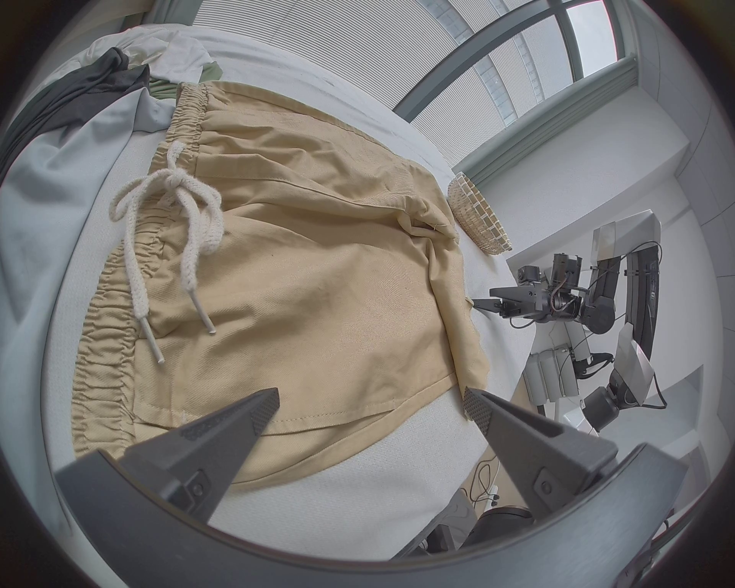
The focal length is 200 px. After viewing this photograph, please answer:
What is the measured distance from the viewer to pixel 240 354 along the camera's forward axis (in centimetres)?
8.4

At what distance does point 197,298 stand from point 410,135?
952mm

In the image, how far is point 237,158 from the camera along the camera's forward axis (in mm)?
99

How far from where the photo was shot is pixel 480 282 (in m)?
0.39

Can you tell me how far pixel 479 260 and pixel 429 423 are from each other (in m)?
0.41

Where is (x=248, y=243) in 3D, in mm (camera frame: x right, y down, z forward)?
(-71, -30, 106)

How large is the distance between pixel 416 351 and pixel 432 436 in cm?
8.3

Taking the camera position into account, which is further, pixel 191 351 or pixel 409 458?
pixel 409 458

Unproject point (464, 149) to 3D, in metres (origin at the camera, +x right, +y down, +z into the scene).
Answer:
(0.815, -1.209, 1.321)

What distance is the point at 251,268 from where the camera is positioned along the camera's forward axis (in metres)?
0.10

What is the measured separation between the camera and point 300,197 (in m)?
0.13

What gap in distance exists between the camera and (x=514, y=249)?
1.55 m

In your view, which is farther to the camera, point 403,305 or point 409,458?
point 403,305

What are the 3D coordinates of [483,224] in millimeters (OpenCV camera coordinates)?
(282, -169, 419)

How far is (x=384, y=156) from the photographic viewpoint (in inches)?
13.61

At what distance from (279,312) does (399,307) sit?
124 millimetres

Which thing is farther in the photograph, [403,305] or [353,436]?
[403,305]

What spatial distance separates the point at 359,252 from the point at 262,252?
9.5 cm

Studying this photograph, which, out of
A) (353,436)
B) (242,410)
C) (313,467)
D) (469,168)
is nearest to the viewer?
(242,410)

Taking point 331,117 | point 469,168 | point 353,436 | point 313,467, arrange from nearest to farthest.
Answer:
point 313,467, point 353,436, point 331,117, point 469,168

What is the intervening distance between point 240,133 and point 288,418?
200 mm

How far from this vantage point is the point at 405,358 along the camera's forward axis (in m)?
0.17

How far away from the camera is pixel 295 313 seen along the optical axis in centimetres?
11.2
